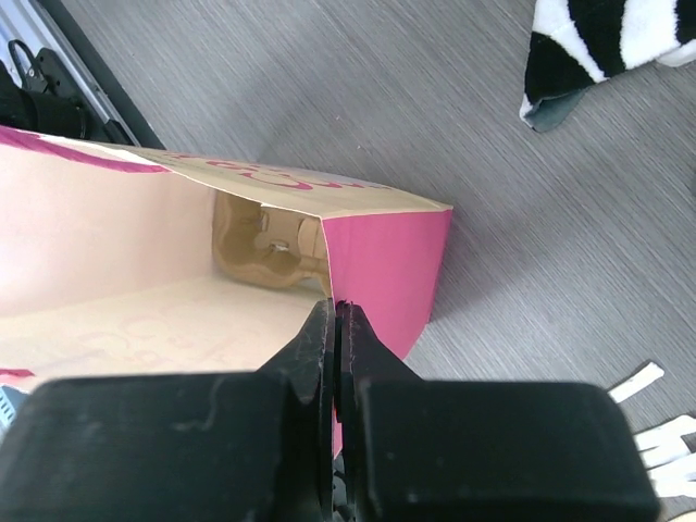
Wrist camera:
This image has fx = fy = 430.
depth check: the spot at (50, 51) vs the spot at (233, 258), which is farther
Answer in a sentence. Measured from the camera, the farther of the spot at (50, 51) and the spot at (233, 258) is the spot at (50, 51).
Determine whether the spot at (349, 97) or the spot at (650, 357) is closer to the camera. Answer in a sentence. Of the spot at (349, 97) and the spot at (650, 357), the shallower in depth is the spot at (650, 357).
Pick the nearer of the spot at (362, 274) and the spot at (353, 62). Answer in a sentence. Between the spot at (362, 274) and the spot at (353, 62), the one closer to the camera is the spot at (362, 274).
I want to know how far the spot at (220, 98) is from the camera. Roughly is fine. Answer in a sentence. By my estimate, the spot at (220, 98) is 17 inches from the camera.
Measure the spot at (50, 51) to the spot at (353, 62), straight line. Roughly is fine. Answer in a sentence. The actual distance between the spot at (50, 51) and the spot at (353, 62) is close to 15 inches.
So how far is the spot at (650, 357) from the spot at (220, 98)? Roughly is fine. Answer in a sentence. The distance from the spot at (650, 357) to the spot at (220, 98) is 18 inches.
